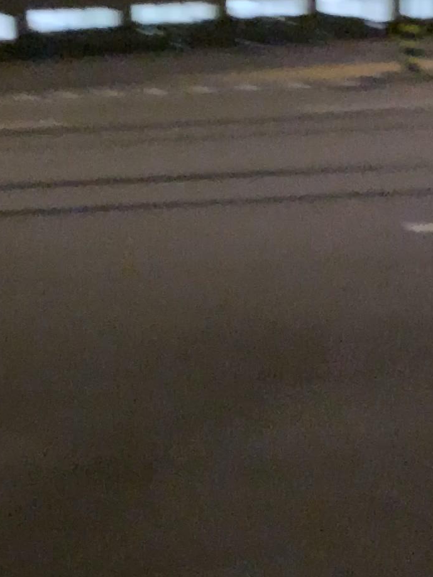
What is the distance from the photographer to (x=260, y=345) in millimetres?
4602

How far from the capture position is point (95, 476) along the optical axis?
356 cm

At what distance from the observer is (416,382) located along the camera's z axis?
13.8ft

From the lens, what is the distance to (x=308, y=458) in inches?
144

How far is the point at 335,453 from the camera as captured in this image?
3675 millimetres

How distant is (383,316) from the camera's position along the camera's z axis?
190 inches

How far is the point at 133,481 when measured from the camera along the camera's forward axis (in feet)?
11.6

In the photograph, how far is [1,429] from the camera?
3.92 meters
